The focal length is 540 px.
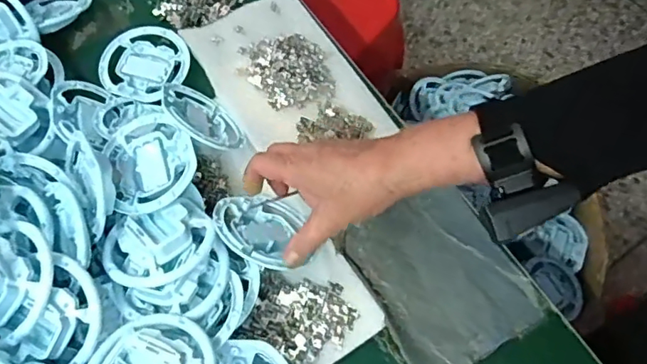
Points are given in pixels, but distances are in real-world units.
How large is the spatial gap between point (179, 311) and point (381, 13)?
0.728m

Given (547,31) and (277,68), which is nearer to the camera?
(277,68)

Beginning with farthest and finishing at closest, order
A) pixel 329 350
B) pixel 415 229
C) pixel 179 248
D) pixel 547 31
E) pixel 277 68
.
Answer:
pixel 547 31
pixel 277 68
pixel 415 229
pixel 329 350
pixel 179 248

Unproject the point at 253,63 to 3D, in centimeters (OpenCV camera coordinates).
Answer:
(-8.6, -14.5, 64.2)

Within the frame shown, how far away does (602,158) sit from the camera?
16.14 inches

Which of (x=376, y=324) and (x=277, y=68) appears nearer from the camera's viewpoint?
(x=376, y=324)

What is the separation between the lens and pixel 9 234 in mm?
453

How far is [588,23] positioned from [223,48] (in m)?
1.432

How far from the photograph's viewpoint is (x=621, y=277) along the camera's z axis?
142.6 centimetres

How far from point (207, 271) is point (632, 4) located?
5.668 feet

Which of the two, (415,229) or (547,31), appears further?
(547,31)

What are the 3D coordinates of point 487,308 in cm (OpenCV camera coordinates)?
(16.0, 12.3, 55.1)

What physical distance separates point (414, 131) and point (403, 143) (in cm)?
1.6

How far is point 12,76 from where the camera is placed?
54.6cm

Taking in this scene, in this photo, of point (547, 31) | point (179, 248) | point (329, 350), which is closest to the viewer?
point (179, 248)

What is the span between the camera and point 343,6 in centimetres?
100.2

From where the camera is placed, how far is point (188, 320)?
45.7 cm

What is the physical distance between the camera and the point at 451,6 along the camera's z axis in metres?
1.757

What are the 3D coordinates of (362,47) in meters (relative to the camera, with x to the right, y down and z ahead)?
(0.070, -0.249, 0.978)

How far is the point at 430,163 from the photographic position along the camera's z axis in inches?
16.35

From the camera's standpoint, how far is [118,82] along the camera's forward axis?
0.627 m

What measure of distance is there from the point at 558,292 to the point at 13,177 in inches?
33.54

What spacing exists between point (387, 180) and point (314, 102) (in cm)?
23.3
